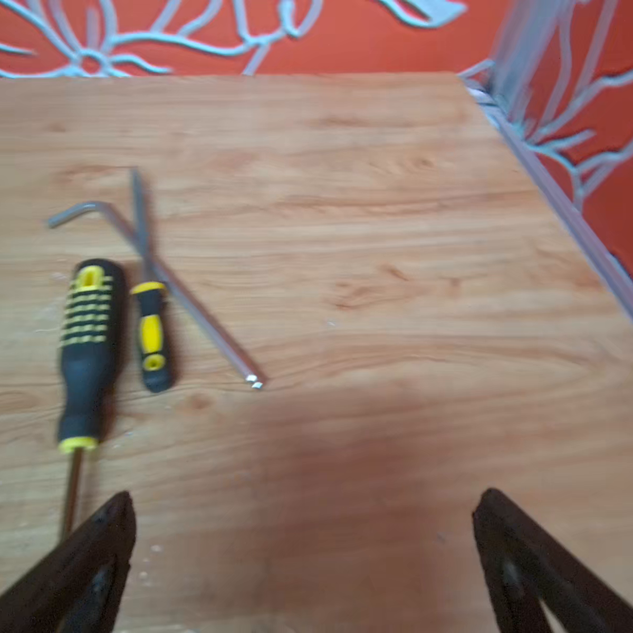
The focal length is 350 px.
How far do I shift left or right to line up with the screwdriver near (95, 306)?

105 millimeters to the left

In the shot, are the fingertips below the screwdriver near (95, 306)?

yes

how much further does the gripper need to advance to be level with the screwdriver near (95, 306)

around 100 millimeters

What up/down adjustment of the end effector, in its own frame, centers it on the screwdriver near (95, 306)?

6 millimeters up

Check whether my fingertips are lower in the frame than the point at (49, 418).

yes

